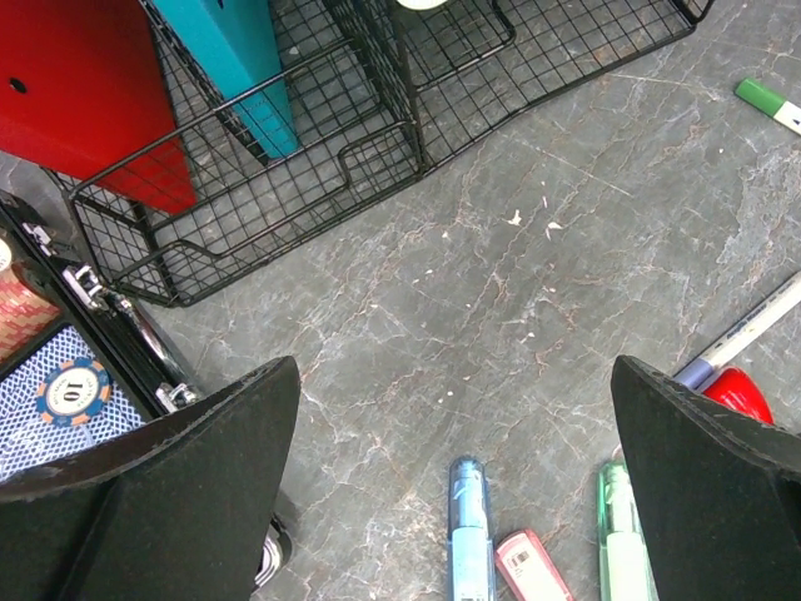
If the camera image were accidentally flipped horizontally once, which side of the gripper would the green-tipped marker near column 764, row 99 be on, left or right? left
Which way would a fan aimed from the blue pen near column 473, row 532 at the green-tipped marker near column 764, row 99 push the air, right or left as seen by the camera? right
If the image were displayed upside down on a monitor, which of the green-tipped marker near column 764, row 99 or the blue pen near column 473, row 532 would a viewer see further up the screen? the blue pen
